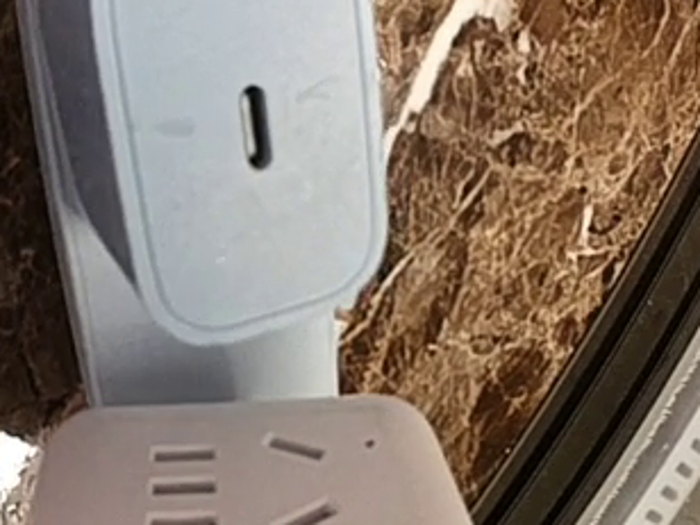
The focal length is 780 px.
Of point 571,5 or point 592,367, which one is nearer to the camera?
point 571,5

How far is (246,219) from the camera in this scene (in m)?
0.074

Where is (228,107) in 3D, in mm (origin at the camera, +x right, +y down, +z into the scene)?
(-11, -14, 70)

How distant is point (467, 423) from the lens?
0.210 metres

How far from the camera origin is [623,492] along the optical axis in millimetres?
266

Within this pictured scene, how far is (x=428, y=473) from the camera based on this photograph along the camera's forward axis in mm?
95

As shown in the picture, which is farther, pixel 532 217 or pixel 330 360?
pixel 532 217

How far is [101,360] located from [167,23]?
6.5 centimetres

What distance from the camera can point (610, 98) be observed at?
200 mm

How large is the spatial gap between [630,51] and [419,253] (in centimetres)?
8.5

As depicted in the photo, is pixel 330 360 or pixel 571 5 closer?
pixel 330 360

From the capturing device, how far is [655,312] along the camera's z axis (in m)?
0.243

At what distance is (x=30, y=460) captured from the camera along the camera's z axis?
0.145 metres

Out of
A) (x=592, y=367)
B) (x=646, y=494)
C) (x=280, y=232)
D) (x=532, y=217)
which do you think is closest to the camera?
(x=280, y=232)

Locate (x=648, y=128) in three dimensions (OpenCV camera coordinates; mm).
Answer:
(87, -38, 213)

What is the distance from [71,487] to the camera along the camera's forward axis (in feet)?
0.287

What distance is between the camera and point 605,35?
192mm

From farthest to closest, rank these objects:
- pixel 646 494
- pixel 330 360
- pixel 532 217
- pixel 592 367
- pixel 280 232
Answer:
pixel 646 494, pixel 592 367, pixel 532 217, pixel 330 360, pixel 280 232

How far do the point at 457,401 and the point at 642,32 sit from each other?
0.368ft

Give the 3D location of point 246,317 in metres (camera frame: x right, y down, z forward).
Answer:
(-0.010, 0.005, 0.078)

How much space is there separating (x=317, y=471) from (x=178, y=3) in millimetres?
57

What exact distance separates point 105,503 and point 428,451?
0.042m

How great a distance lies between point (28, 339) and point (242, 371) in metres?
0.045
